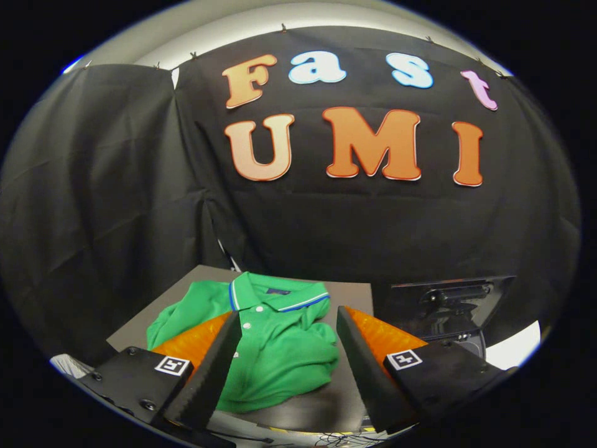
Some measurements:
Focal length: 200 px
closer: pixel (200, 241) or the grey counter at pixel (353, 295): The grey counter at pixel (353, 295).
closer: pixel (313, 89) or pixel (180, 254): Pixel (313, 89).
closer: pixel (394, 338) or pixel (329, 204): Pixel (394, 338).
pixel (409, 220) distance from lens: 0.711 m.
measured depth of pixel (181, 257): 0.810 m.
pixel (181, 257) distance from the grey counter at pixel (353, 295): 0.807 m.
line length pixel (329, 204) to pixel (200, 241): 0.655 m.
